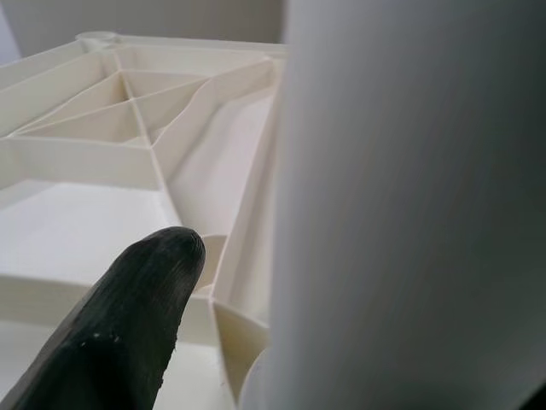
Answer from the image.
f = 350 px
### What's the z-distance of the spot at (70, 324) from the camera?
6.1 cm

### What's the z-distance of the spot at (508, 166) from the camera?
8.3 cm

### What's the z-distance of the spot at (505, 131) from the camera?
8.3 cm

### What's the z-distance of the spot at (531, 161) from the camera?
8.2 cm

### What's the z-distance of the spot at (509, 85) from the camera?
8.0 cm

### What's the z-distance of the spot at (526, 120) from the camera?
8.2 cm

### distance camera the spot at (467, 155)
8.6 cm

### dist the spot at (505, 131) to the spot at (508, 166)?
0.9 cm

